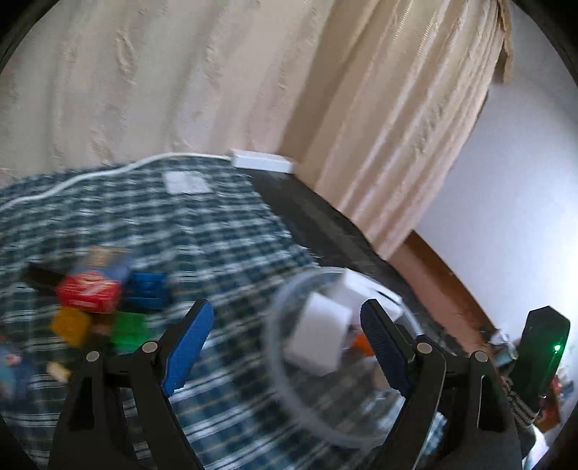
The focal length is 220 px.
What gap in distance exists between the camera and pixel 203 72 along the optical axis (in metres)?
0.286

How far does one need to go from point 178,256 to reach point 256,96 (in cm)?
36.7

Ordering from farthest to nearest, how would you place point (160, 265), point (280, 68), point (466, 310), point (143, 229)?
point (466, 310), point (280, 68), point (143, 229), point (160, 265)

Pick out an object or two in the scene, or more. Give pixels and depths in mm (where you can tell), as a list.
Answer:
- white power strip (262, 160): 505 mm
- checked cloth (224, 231): 312 mm
- blue block (149, 288): 184 mm
- yellow block (70, 323)
- red box (90, 293)
- curtain (397, 108): 463 mm

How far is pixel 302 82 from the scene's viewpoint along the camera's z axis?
427mm

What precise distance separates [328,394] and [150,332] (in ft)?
0.618

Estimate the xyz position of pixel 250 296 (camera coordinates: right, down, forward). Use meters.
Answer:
(-0.040, 0.063, 0.248)

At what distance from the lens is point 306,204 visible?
464mm

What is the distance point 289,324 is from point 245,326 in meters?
0.052

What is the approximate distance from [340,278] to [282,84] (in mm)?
428

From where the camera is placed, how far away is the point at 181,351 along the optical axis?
7.4 centimetres

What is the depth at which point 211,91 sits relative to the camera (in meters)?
0.331

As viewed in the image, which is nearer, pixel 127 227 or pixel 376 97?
pixel 127 227

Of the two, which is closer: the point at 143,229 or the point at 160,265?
the point at 160,265

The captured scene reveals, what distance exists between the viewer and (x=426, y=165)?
1.026 metres

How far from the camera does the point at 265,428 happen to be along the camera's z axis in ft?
0.470

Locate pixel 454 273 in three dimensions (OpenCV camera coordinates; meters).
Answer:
(1.975, 0.372, 2.004)

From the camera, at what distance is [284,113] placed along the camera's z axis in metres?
0.475
